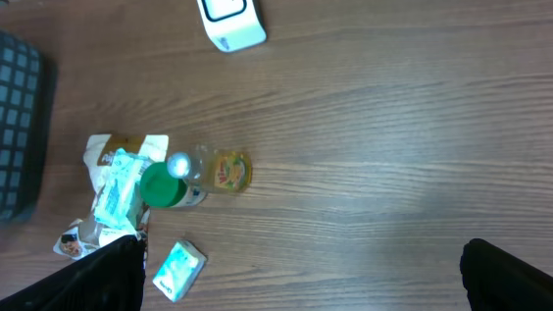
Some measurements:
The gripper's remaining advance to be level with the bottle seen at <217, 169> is 0.287 meters.
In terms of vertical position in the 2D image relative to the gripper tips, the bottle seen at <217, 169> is further up.
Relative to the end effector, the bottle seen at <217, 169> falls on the left.
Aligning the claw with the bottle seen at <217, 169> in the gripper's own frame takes 0.124 meters to the left and 0.138 meters down.
